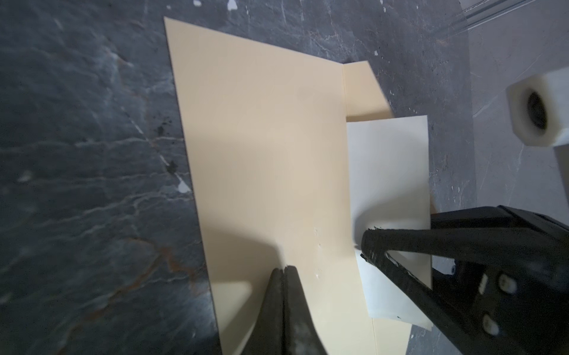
Lining the jaws up with the letter at (x=388, y=172) requires a translation of 2.8 inches to the right and 1.0 inches up.
The fingertips would draw level with the letter at (x=388, y=172) after a forward move of 2.2 inches.
